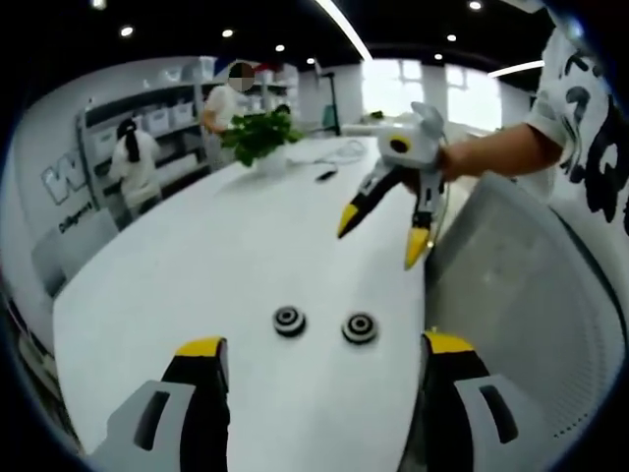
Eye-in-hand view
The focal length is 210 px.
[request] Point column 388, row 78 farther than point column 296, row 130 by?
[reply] approx. 278 cm
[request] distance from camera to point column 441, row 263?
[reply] approx. 31 cm
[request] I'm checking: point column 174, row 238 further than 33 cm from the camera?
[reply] yep
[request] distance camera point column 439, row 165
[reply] approx. 23 cm
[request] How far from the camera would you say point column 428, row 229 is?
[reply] approx. 22 cm
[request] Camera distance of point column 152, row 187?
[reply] approx. 121 cm
